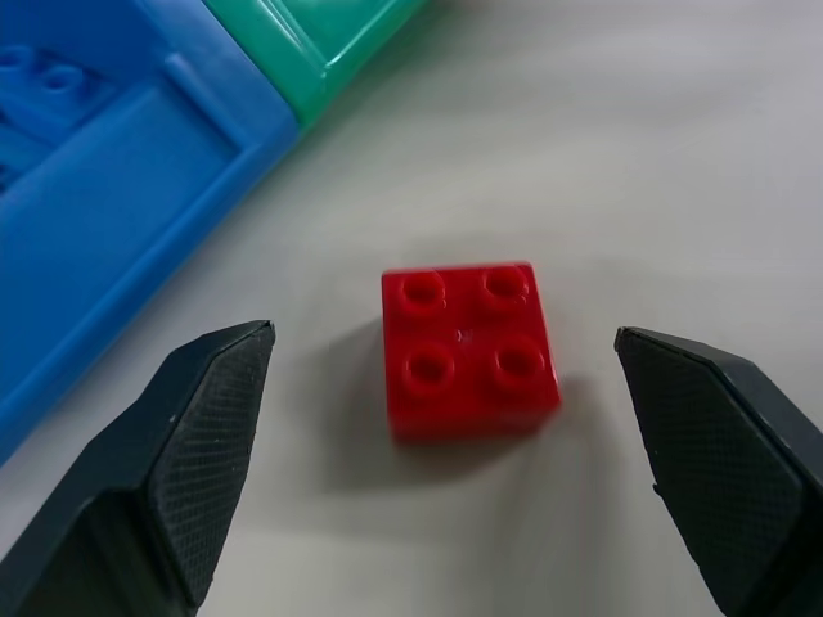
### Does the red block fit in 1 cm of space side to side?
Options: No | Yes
No

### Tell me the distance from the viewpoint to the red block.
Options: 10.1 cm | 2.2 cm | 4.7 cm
10.1 cm

